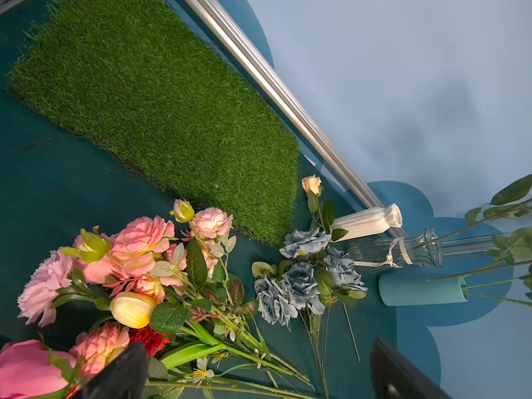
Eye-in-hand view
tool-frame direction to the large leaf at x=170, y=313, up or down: down
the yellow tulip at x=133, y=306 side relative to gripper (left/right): left
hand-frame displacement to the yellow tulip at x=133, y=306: left: 13.0 centimetres, down: 9.6 centimetres, forward: 10.5 centimetres
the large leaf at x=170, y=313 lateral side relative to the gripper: left
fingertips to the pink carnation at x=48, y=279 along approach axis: 9.8 centimetres
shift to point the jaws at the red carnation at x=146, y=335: left: 4.6 centimetres, up: 0.6 centimetres
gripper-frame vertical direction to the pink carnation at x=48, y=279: down
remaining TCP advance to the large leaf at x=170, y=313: 10.9 centimetres
